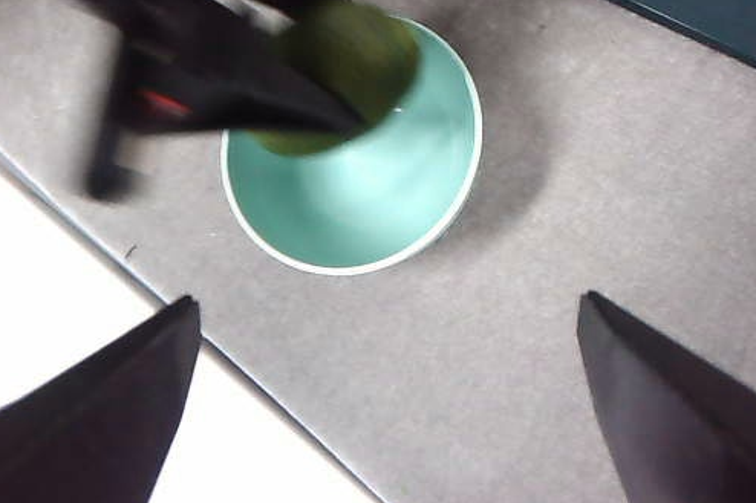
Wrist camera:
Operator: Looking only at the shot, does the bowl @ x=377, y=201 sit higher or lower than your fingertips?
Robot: Higher.
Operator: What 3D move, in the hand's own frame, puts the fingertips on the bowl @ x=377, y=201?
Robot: Left by 0.6 cm; down by 7.5 cm; forward by 20.5 cm.
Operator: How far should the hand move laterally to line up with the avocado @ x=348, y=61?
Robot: Left by 1.4 cm.
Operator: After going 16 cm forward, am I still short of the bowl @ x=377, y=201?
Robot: Yes.
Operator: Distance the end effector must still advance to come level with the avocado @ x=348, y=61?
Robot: 12.1 cm.
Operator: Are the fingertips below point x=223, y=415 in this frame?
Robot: No.
